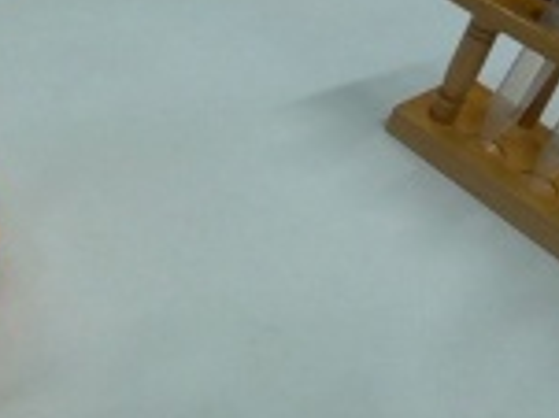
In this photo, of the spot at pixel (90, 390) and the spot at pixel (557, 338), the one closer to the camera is the spot at pixel (90, 390).
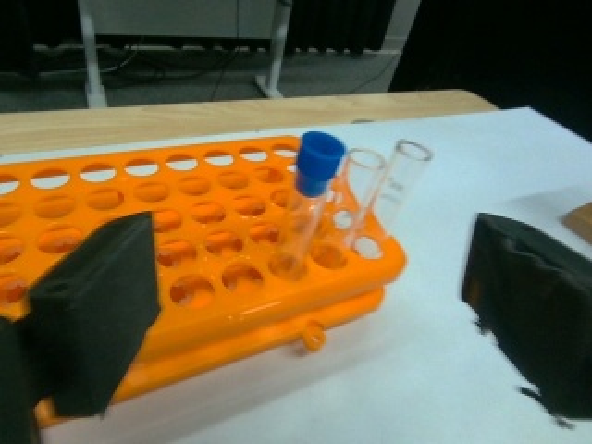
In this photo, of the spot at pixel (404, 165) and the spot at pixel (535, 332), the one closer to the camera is the spot at pixel (535, 332).
